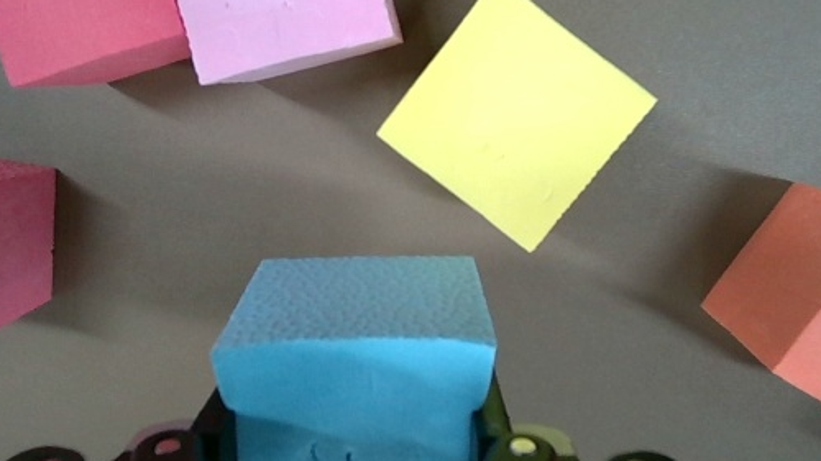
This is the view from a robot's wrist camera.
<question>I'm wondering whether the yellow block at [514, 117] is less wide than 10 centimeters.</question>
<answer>yes</answer>
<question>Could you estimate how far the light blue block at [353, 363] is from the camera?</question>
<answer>12.6 centimeters</answer>
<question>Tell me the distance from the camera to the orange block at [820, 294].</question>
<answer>20.2 centimeters</answer>
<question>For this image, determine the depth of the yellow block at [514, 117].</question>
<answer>19.3 centimeters</answer>
